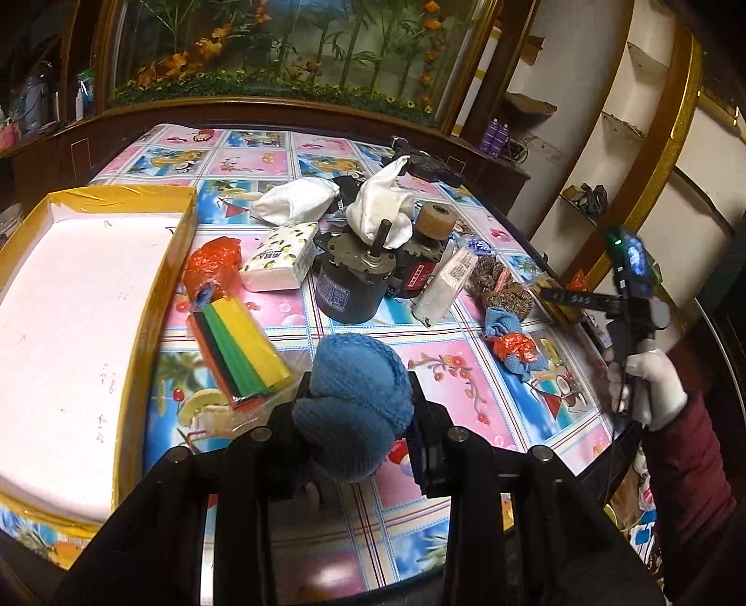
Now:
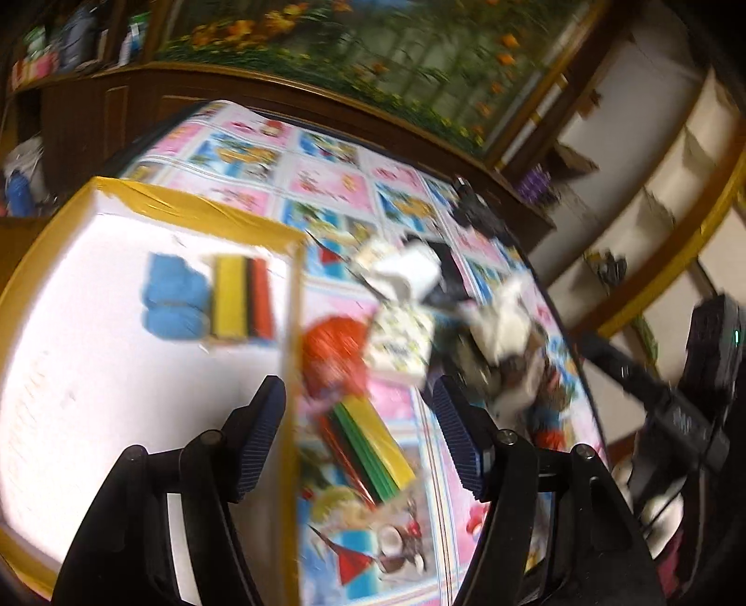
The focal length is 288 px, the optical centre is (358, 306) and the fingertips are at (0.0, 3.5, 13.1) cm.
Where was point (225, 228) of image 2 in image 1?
[139, 204]
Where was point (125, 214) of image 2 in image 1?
[72, 217]
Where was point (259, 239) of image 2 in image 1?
[166, 205]
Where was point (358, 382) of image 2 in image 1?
[229, 286]
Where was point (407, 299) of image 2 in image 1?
[290, 218]
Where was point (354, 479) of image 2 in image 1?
[215, 374]
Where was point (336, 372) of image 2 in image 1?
[205, 280]
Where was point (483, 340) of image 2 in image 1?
[355, 223]
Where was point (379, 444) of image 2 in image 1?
[247, 342]
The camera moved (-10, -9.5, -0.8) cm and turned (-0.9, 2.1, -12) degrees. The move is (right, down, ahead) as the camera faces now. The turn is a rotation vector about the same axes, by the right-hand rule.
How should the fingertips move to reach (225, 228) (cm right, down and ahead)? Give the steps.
In image 1: (139, 204)
Lens distortion: too large to triangulate
Depth ≈ 23.6 cm
Right of the camera ≈ -12.1 cm
Down from the camera ≈ -7.1 cm
From the fingertips = (right, down, depth) - fingertips = (-12.1, -7.1, 23.6) - (0.0, 3.5, 13.1) = (-12.1, -10.6, 10.5) cm
Between the fingers? no
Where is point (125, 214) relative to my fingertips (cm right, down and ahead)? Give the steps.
In image 1: (72, 217)
Lens distortion: too large to triangulate
Depth ≈ 19.8 cm
Right of the camera ≈ -22.4 cm
Down from the camera ≈ -8.8 cm
From the fingertips = (right, down, depth) - fingertips = (-22.4, -8.8, 19.8) - (0.0, 3.5, 13.1) = (-22.4, -12.3, 6.7) cm
Between the fingers? no
